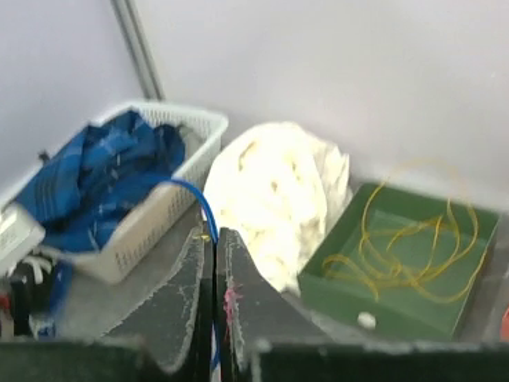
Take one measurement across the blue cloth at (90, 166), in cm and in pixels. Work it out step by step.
Physical span ≈ 12.9 cm
Edges: (66, 143), (133, 207)
Span in the image = √((133 − 66)² + (207 − 143)²) = 93 px
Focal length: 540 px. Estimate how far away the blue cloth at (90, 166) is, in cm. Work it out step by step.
Depth = focal length × physical span / span in the image = 540 × 12.9 / 93 = 74.9 cm
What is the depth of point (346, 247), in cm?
73.7
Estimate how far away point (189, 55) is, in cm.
95.7
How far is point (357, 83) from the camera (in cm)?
78.7
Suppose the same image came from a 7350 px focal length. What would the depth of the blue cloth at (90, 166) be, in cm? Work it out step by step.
Depth = focal length × physical span / span in the image = 7350 × 12.9 / 93 = 1019.5 cm
